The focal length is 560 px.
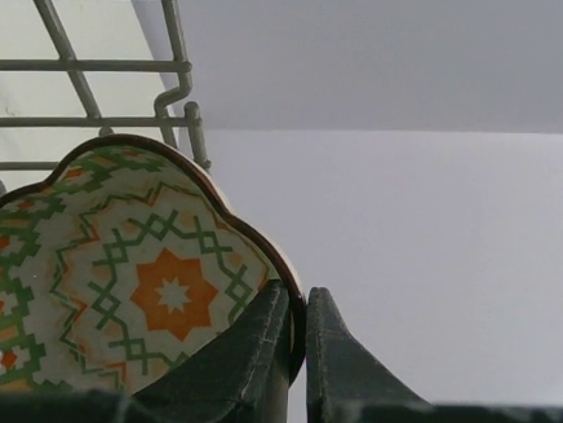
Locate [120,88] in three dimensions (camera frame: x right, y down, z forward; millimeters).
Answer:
(-132, -101, 477)

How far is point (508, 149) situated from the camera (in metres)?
0.913

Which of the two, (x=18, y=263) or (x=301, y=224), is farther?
(x=301, y=224)

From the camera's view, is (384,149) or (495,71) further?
(384,149)

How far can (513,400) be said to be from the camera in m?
0.828

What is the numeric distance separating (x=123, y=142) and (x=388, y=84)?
0.622 m

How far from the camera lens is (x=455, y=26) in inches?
23.09

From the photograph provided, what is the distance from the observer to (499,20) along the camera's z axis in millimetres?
574

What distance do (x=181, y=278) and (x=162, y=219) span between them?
1.9 centimetres

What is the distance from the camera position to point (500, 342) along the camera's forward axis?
0.846 m

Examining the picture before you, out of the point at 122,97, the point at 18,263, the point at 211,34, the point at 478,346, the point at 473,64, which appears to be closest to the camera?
the point at 18,263

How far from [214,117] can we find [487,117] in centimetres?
41.0

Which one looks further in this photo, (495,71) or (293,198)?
(293,198)

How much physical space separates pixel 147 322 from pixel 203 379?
0.328ft

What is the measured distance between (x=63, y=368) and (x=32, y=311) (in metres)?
0.020

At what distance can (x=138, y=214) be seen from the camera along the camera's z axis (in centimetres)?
17.1

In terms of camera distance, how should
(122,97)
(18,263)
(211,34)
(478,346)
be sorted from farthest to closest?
1. (478,346)
2. (211,34)
3. (122,97)
4. (18,263)

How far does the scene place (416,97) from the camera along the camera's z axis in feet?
2.516

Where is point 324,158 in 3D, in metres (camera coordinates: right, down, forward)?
(0.070, -0.084, 0.894)

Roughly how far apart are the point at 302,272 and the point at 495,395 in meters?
0.352

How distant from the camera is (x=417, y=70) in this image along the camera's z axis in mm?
688

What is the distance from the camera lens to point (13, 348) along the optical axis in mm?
169

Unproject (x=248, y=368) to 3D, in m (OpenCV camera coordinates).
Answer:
(-0.005, 0.025, 0.087)
